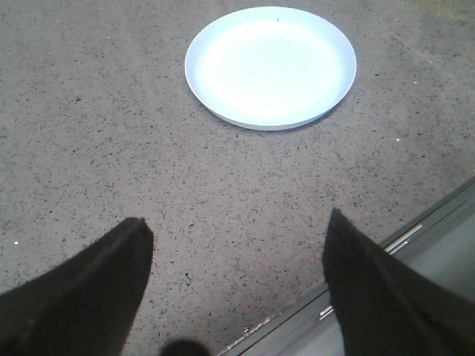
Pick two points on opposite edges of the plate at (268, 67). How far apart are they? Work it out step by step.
Real span: about 18.0 cm
Opposite edges: (185, 68), (355, 68)
Apparent span = 355 - 185 = 170 px
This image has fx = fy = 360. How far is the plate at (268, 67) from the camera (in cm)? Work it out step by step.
Depth = focal length * real span / apparent span = 360 * 18.0 / 170 = 38.1 cm
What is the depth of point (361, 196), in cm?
32.0
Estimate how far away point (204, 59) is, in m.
0.412
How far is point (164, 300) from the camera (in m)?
0.281
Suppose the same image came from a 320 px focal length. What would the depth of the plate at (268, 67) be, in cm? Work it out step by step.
Depth = focal length * real span / apparent span = 320 * 18.0 / 170 = 33.9 cm
